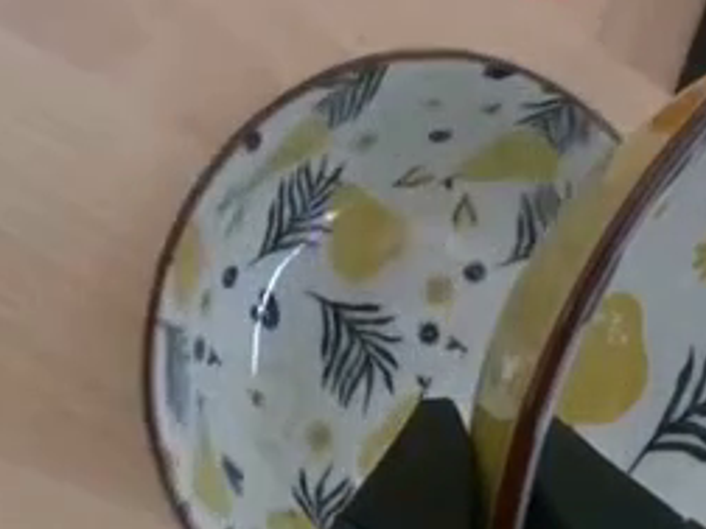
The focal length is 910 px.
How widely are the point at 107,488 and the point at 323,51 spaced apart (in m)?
0.12

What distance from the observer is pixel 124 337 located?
21.5cm

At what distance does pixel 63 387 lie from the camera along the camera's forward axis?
209 millimetres

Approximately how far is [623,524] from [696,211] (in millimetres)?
66

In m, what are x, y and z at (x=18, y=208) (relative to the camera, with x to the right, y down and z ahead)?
(-0.075, -0.012, 0.205)

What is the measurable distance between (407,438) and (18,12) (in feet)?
0.52

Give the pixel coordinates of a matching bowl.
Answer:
(334,328)

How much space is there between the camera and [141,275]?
0.22 meters

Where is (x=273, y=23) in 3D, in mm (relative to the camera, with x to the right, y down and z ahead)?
(-20, -60, 227)

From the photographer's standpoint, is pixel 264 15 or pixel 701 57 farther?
pixel 701 57

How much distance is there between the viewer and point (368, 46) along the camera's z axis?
0.24m

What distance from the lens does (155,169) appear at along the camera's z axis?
217 mm

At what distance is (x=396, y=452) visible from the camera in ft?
0.28

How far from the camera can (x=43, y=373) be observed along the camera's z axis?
20.7 cm

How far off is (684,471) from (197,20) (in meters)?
0.15

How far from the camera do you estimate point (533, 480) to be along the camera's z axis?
7.8cm
